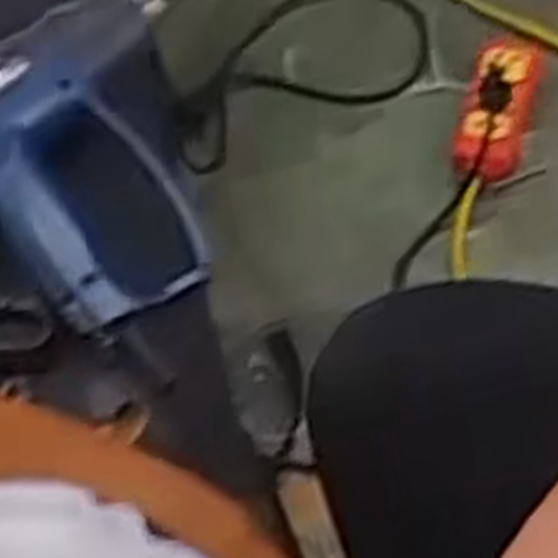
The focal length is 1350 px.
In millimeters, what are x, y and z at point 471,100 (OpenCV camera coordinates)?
(175, -163, 1217)

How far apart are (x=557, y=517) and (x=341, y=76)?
928 millimetres

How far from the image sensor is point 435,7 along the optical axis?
53.40 inches

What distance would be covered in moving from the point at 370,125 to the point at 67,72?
49.1 centimetres

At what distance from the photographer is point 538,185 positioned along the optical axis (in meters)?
1.211

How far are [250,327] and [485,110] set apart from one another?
0.292m

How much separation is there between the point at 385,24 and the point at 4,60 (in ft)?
2.097

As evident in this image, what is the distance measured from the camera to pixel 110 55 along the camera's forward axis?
34.18 inches

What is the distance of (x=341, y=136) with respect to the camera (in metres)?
1.288

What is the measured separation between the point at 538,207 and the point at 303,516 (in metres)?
0.364

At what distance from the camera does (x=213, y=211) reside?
4.006 ft

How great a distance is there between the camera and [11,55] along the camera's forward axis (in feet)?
2.682

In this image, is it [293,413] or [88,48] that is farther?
[293,413]

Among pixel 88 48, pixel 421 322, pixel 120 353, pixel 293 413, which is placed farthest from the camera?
pixel 293 413

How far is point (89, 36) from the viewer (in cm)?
85.4

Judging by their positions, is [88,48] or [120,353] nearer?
[120,353]

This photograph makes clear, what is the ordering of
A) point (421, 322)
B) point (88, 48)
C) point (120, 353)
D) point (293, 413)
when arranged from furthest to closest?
point (293, 413)
point (88, 48)
point (120, 353)
point (421, 322)

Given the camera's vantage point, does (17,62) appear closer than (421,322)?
No

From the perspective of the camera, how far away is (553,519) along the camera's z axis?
1.519ft

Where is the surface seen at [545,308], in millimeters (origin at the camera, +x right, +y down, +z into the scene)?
(121, 14, 606)

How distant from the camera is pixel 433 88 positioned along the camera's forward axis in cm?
130.9

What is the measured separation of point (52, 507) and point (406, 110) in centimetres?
77.1

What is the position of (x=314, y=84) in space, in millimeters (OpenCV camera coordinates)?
(35, -193, 1339)
